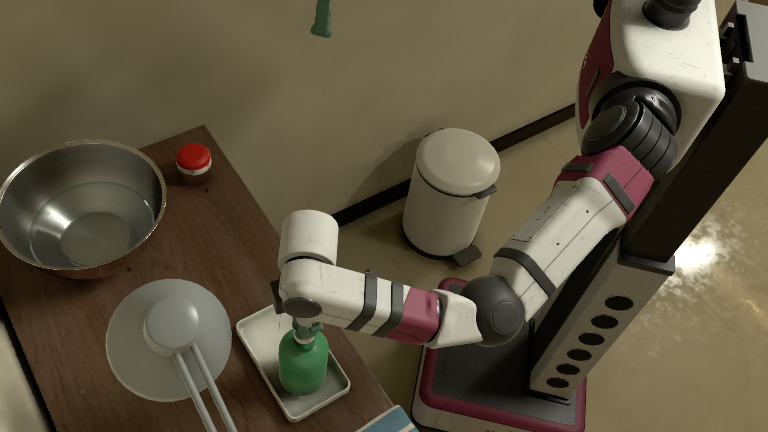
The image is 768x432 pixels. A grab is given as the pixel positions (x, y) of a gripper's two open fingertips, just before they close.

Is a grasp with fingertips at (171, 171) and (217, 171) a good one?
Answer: Yes

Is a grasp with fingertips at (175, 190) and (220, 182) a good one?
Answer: No

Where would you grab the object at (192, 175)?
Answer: [[172, 168], [217, 162]]

